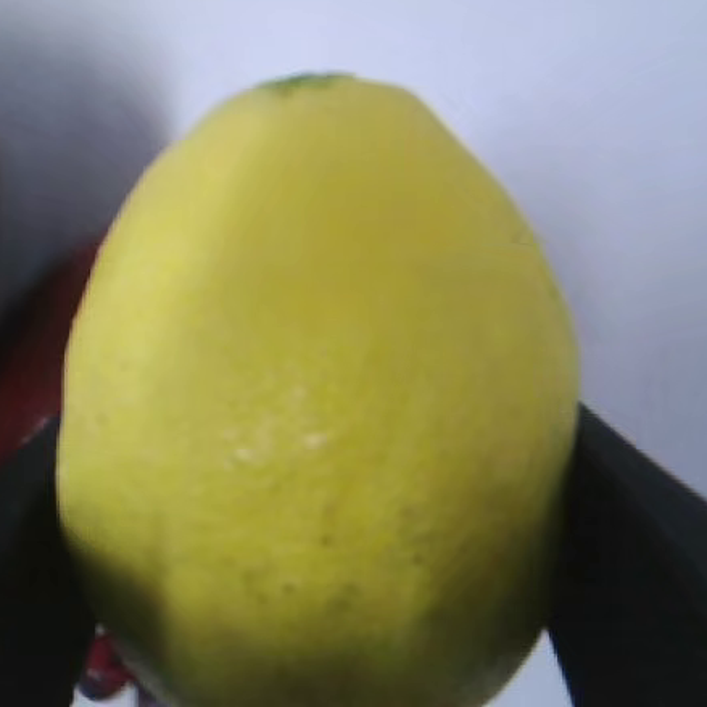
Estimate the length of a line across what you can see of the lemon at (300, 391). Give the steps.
True size ≈ 5.8 cm
Edge pixels: (63, 391), (577, 391)
Size in pixels = 577 - 63 = 514 px
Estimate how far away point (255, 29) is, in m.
0.223
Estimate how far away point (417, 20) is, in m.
0.215
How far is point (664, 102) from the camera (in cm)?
20.8
